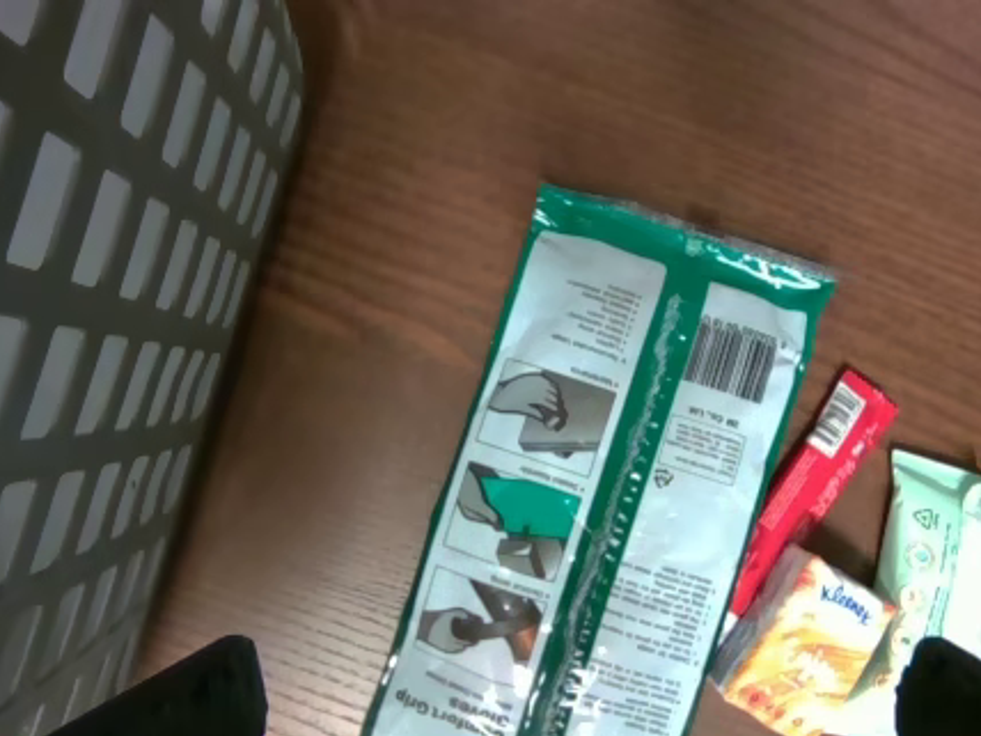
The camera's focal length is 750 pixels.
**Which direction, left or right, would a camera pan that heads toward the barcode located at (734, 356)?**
right

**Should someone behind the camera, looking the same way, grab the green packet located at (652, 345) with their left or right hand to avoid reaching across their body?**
right

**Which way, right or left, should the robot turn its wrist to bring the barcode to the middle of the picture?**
right

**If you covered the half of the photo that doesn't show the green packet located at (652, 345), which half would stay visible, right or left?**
right

